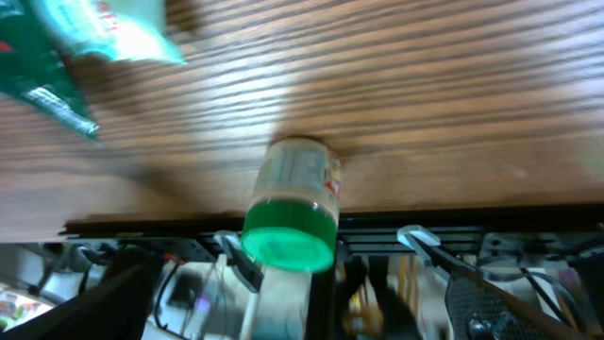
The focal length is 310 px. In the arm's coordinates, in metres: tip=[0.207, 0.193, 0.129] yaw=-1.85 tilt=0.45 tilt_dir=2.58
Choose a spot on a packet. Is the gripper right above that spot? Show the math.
Packet: at (36, 83)
Where the gripper would land: (331, 54)
Error right in the picture ≈ -0.197 m
Error up in the picture ≈ -0.023 m
Picture right, in the arm's axes = (cos(yaw), sin(yaw)) = (cos(-1.85), sin(-1.85)) = (-0.276, -0.961)
Picture up, in the arm's axes = (-sin(yaw), cos(yaw)) = (0.961, -0.276)
Move = error right × picture right + error up × picture up = -0.197 × (-0.276, -0.961) + (-0.023) × (0.961, -0.276) = (0.032, 0.196) m
New position = tip + move = (0.207, 0.193) + (0.032, 0.196) = (0.239, 0.389) m
Length of the move = √(0.032² + 0.196²) = 0.199 m
Lined up (within 0.02 m)? 0.199 ≥ 0.02, so no
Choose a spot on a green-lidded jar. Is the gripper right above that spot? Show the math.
Green-lidded jar: at (290, 226)
Where the gripper would land: (331, 54)
Error right in the picture ≈ -0.015 m
Error up in the picture ≈ -0.076 m
Picture right, in the arm's axes = (cos(yaw), sin(yaw)) = (cos(-1.85), sin(-1.85)) = (-0.276, -0.961)
Picture up, in the arm's axes = (-sin(yaw), cos(yaw)) = (0.961, -0.276)
Move = error right × picture right + error up × picture up = -0.015 × (-0.276, -0.961) + (-0.076) × (0.961, -0.276) = (-0.069, 0.035) m
New position = tip + move = (0.207, 0.193) + (-0.069, 0.035) = (0.138, 0.228) m
Length of the move = √((-0.069)² + 0.035²) = 0.077 m
Lined up (within 0.02 m)? 0.077 ≥ 0.02, so no
